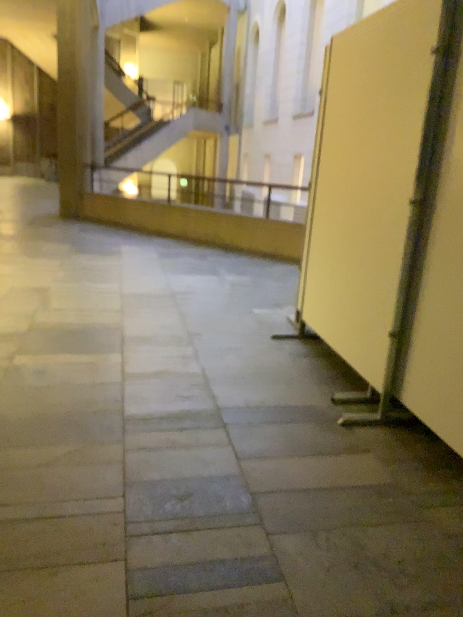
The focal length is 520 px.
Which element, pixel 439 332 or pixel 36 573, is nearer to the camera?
pixel 36 573

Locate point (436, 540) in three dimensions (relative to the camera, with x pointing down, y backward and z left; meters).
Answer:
(0.79, -1.71, -0.68)

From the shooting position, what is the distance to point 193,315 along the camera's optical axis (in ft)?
12.9

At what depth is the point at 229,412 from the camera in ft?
8.20

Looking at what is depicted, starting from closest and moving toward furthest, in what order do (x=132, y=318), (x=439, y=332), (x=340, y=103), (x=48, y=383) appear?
(x=439, y=332), (x=48, y=383), (x=340, y=103), (x=132, y=318)

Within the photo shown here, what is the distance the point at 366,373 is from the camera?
8.68 ft

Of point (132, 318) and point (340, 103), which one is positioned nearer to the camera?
point (340, 103)

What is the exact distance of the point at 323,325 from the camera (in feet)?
10.8

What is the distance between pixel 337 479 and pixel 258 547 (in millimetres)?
517

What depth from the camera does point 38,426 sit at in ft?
7.33

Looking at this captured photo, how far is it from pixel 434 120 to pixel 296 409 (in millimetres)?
1452

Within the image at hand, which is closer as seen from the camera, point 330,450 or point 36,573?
point 36,573

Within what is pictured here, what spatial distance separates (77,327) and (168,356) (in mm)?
773

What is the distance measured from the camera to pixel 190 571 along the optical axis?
59.5 inches

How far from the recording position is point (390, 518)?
1803mm

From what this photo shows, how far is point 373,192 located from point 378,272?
0.41 meters

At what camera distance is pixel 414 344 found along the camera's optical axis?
2305 millimetres

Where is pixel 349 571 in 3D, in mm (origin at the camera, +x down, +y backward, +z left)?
(806, -1549, -356)

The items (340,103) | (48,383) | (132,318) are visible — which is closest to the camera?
(48,383)

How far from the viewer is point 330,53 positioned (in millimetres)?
3168

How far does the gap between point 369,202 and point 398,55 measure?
0.68 m

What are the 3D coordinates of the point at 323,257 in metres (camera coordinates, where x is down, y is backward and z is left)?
(-0.28, -3.26, -0.58)

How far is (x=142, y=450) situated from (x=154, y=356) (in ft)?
3.40
